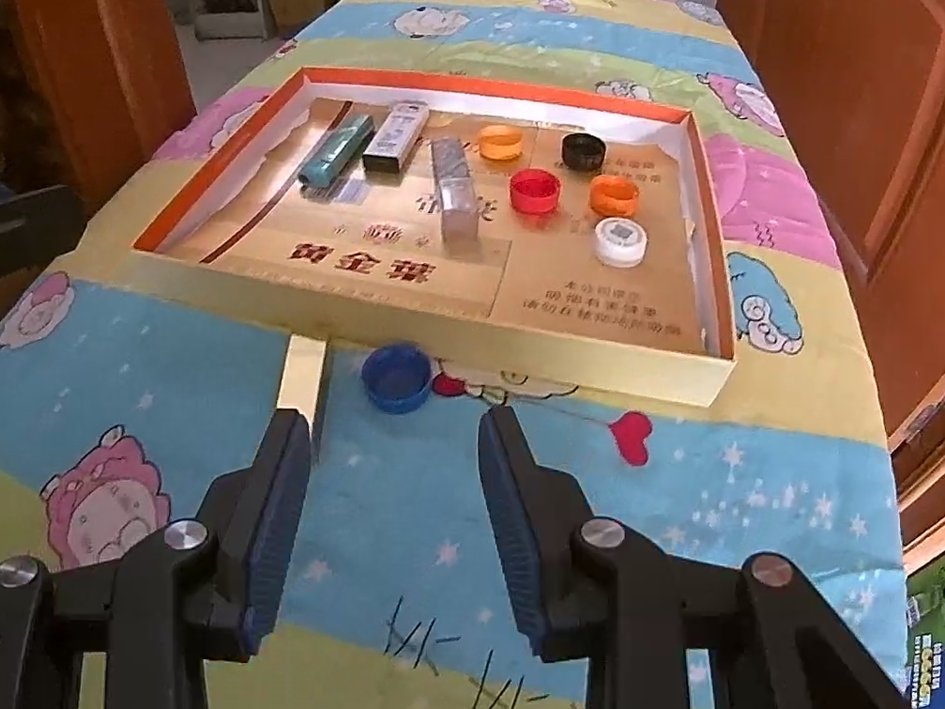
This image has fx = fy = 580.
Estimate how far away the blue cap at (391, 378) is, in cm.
25.7
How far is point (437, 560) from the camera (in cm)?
19.7
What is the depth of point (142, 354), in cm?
27.6
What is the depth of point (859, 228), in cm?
59.8
